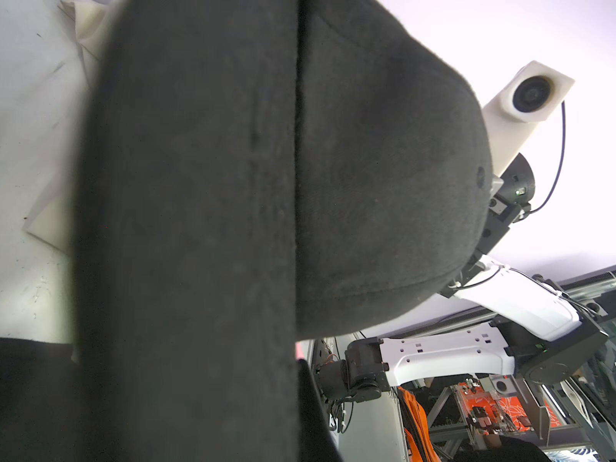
Can you tell me whether the surface at x=523, y=79 or the surface at x=554, y=341 is closer to the camera?
the surface at x=523, y=79

Based on this photo, what's the distance between the surface at x=51, y=219 and the surface at x=523, y=295? In mm, please. Roughly is fine.
551 millimetres

When you look at this picture and think about how far things are from the camera, which would you say is nearer, the surface at x=325, y=102 or the surface at x=20, y=52?
the surface at x=325, y=102

How far into the scene is the surface at x=51, y=219, counting from the camera? In mm, please. Roughly is fine.
224 millimetres

What is the distance between the camera and the surface at x=352, y=370? In mm, please. Roughly is fine.
490 millimetres

How far is the surface at x=523, y=295 from me, looking through this camera? In mm, please. Roughly is fine.
368 millimetres

Taking depth into account, what's the distance between the surface at x=325, y=102 and the surface at x=523, y=79? In mm, please. Roughly is fine.
223 millimetres

Could you work out the distance between the surface at x=352, y=370 and the surface at x=554, y=341? In mm, please. Roughly is fine.
303 millimetres

